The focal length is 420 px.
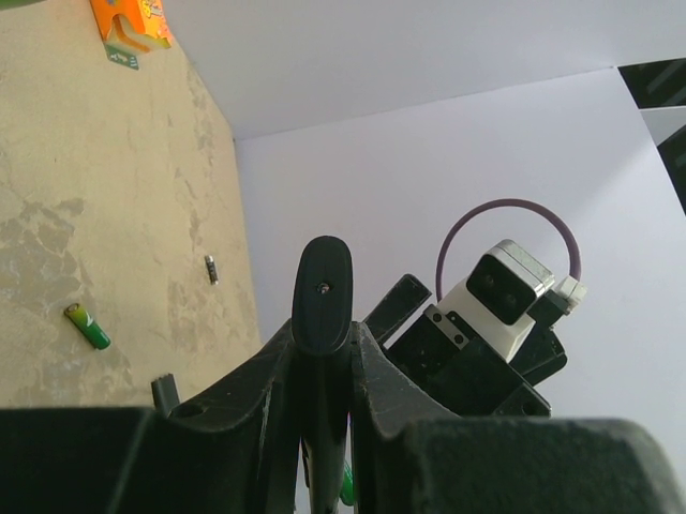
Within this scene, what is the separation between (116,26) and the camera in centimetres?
41.0

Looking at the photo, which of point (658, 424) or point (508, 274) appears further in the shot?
point (658, 424)

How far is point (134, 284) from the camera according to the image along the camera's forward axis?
389mm

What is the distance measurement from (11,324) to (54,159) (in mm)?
133

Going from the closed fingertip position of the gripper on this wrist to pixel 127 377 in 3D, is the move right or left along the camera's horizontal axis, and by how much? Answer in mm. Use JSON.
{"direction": "left", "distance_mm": 180}

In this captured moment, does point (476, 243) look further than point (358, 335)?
Yes

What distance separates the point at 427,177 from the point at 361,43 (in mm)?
314

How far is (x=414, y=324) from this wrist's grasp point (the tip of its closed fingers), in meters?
0.152

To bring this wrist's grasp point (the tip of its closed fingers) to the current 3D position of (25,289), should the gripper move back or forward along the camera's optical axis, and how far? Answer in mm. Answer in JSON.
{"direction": "forward", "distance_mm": 109}

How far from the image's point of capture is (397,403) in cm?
7.8

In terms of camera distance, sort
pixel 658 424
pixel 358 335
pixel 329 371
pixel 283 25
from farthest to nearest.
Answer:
pixel 658 424 → pixel 283 25 → pixel 358 335 → pixel 329 371

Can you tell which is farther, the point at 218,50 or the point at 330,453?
the point at 218,50

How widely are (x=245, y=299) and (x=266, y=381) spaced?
27.88 inches

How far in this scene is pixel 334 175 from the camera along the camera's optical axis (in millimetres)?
942

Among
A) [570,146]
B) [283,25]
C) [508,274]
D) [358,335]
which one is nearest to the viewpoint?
[358,335]

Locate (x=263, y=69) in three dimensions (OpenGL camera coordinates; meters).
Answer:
(-0.158, 0.349, -0.758)

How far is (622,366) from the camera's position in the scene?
802mm

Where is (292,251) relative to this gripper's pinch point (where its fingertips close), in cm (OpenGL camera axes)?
(-11.6, 4.4, -75.4)

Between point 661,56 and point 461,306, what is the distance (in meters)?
1.006

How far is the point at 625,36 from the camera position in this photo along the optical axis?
83.4 cm

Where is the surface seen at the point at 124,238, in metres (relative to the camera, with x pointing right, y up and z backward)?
(-0.210, 0.021, -0.387)

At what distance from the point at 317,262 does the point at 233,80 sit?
2.536 ft

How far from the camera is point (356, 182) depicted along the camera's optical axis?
36.81 inches

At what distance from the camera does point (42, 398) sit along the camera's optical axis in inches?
10.03

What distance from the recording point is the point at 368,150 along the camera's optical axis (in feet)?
3.124

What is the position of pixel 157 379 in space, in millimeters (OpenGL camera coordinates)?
(-182, -113, -392)

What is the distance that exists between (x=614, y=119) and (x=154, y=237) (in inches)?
38.27
